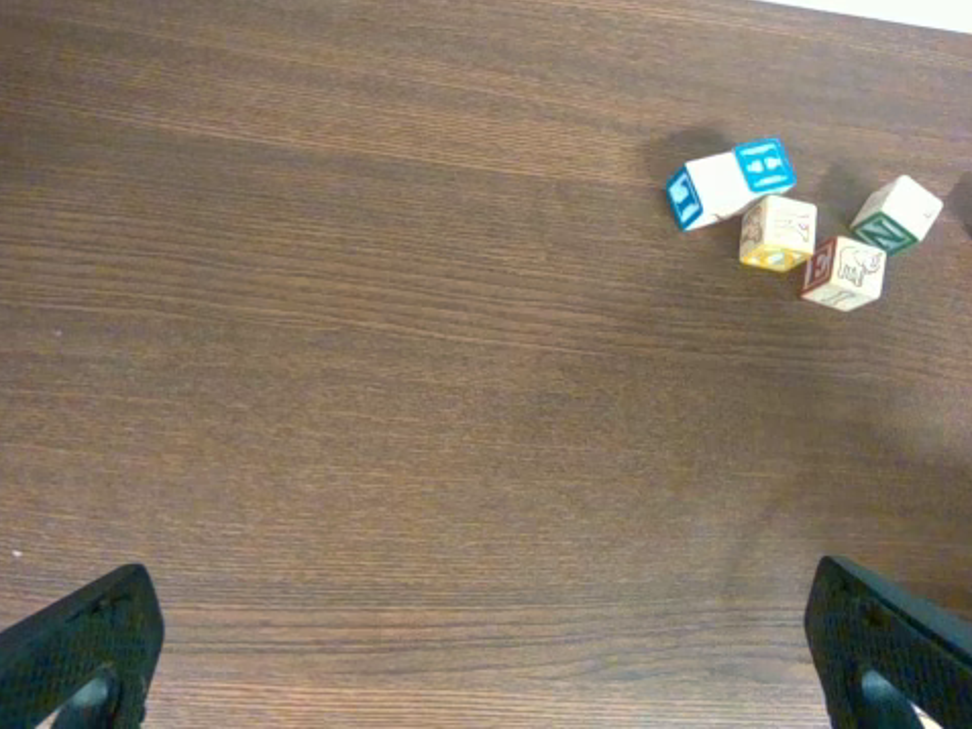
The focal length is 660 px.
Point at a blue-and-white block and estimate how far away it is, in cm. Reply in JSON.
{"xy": [720, 182], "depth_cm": 37.1}
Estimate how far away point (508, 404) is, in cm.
35.8
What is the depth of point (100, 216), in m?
0.350
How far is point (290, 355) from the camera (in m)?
0.347
